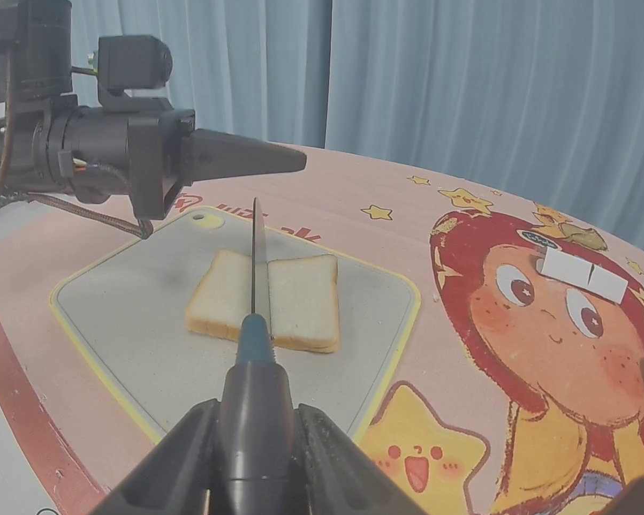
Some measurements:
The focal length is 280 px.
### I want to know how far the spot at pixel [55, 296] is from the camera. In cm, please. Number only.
16.3

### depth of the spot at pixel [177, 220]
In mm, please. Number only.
274

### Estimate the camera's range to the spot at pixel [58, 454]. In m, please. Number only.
0.081

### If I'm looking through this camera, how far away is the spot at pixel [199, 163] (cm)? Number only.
14.6

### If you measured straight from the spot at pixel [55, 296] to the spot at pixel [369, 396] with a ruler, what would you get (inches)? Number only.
9.9

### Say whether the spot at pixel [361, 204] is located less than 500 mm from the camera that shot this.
yep

